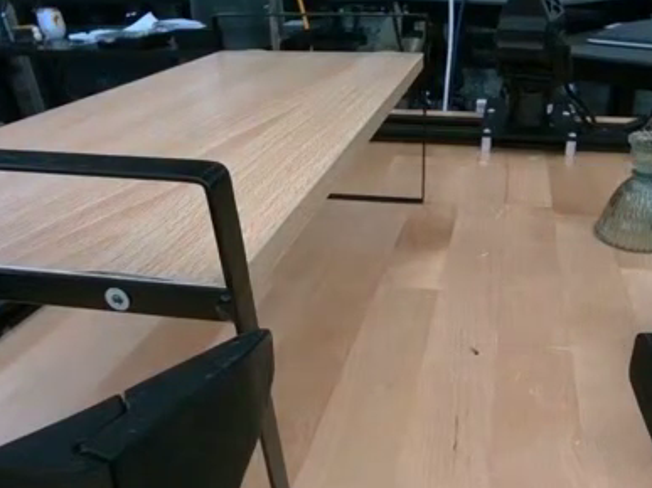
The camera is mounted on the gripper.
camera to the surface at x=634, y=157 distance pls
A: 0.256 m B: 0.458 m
B
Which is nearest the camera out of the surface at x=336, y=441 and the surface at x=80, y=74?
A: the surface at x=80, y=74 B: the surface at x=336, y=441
B
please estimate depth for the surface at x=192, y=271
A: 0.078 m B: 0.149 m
B
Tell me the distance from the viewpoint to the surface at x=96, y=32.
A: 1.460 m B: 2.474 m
B
